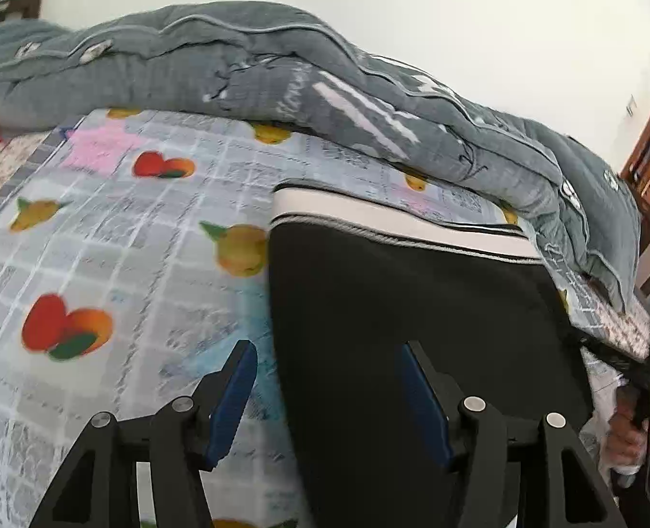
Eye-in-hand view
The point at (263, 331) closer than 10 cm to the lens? Nope.
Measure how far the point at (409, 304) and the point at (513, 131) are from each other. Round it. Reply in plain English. The direct distance between the point at (409, 304) and the point at (513, 131) works out to 50 cm.
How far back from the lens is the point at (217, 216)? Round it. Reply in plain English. Along the camera's viewing axis, the point at (217, 216) is 27 cm out.
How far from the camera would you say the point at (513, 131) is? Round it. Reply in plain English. In this image, the depth of the point at (513, 131) is roughly 46 cm.
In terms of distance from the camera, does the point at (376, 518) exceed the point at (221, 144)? Nope.
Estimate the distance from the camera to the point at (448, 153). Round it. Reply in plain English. The estimated depth of the point at (448, 153) from the camera is 43 cm.
